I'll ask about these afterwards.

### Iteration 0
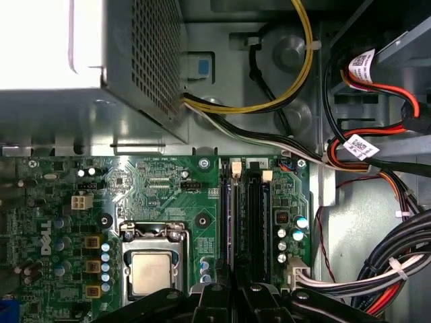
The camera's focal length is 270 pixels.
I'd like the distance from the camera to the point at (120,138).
Approximately 16.8 cm.

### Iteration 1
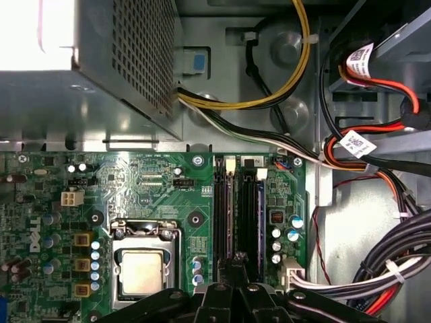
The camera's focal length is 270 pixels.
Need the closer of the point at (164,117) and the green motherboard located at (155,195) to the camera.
The point at (164,117) is the nearer one.
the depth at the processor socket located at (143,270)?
Roughly 19.0 cm from the viewpoint.
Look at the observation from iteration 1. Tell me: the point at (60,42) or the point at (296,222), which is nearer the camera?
The point at (60,42), it seems.
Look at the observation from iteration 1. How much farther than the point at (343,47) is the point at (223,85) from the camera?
It's 6.2 cm farther away.
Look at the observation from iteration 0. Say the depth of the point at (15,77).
The depth is 6.2 cm.
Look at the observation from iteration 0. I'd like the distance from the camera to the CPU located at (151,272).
Close to 19.5 cm.
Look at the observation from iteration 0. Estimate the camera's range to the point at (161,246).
I'd say 19.6 cm.
